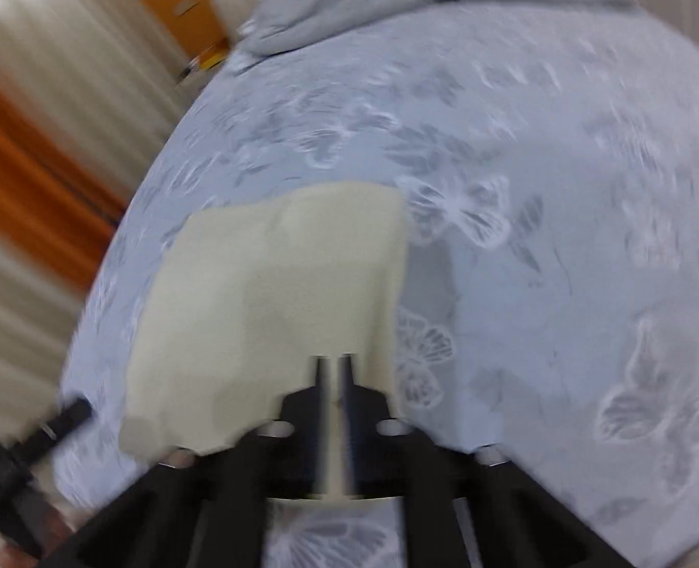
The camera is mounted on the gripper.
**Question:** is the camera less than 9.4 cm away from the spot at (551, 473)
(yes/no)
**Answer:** no

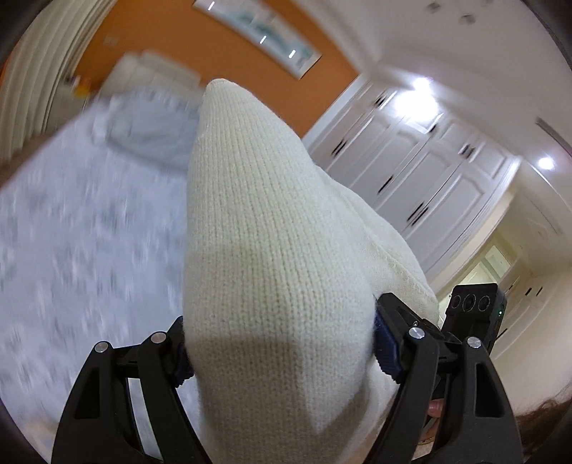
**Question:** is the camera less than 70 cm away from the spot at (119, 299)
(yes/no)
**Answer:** yes

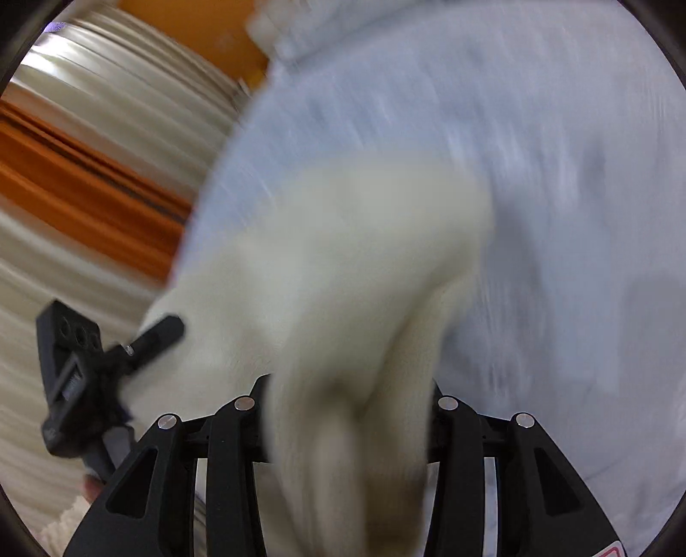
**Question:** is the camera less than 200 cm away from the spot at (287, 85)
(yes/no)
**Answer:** yes

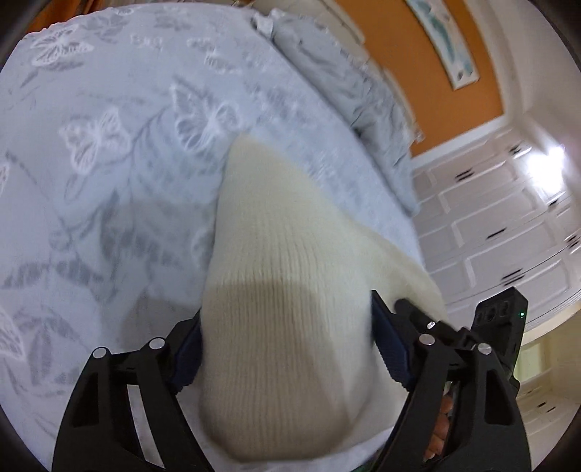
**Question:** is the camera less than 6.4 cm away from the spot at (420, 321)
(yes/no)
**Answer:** no

